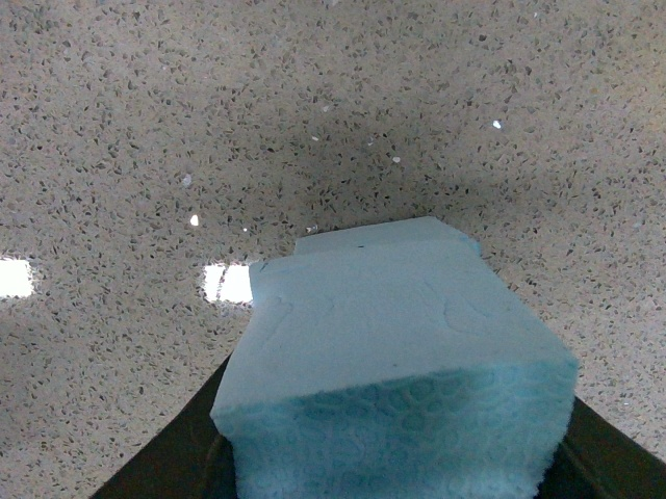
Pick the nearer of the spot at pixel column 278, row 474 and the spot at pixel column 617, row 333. The spot at pixel column 278, row 474.
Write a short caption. A pale blue block-like object in a gripper over a speckled floor.
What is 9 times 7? 9 times 7 is 63.
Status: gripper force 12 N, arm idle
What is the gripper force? 12 N
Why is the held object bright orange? The held object isn't orange; it is light blue.
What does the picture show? A light blue, blocky object is held at the bottom of the view by dark gripper fingers, above a speckled grey surface with bright reflections.
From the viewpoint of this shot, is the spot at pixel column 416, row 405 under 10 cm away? Yes.
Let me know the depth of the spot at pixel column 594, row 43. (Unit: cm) 17.0 cm.
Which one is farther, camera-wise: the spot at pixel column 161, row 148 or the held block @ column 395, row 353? The spot at pixel column 161, row 148.
